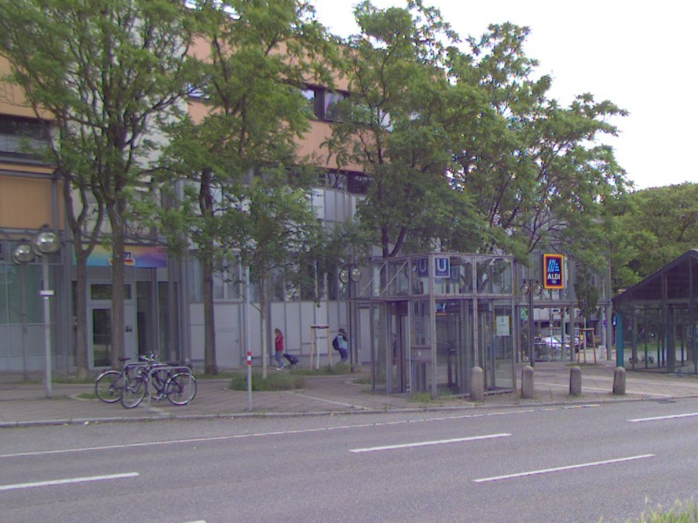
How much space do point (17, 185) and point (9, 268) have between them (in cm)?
281

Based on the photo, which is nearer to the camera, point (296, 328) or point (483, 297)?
point (483, 297)

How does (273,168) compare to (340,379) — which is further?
(340,379)

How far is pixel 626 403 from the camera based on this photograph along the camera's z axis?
1534 cm

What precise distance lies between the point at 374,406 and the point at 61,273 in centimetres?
1368

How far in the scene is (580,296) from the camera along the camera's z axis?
33848mm

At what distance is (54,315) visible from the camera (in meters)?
26.4

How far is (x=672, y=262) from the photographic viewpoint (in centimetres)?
2661

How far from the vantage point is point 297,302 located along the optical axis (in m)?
30.4

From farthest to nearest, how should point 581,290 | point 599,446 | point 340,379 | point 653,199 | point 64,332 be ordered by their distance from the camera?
point 653,199 > point 581,290 > point 64,332 > point 340,379 > point 599,446

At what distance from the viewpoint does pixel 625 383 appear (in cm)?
1971

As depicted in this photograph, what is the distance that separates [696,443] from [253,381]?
12741 mm

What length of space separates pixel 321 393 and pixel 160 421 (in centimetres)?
482

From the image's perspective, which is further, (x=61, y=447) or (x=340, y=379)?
(x=340, y=379)

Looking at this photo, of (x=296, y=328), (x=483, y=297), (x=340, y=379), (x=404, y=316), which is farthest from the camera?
(x=296, y=328)

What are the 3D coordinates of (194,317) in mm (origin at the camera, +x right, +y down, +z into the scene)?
(-6071, 2185, 28914)

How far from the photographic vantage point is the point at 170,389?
53.5ft

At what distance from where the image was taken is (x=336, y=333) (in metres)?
28.4

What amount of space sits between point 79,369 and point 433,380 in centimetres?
1139

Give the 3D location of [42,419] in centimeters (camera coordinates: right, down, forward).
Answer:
(-577, 292, 1391)

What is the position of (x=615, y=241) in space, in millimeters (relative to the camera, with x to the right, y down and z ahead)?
(11984, -902, 30772)

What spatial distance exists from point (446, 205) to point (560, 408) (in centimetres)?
741

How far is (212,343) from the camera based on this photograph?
29.2 metres
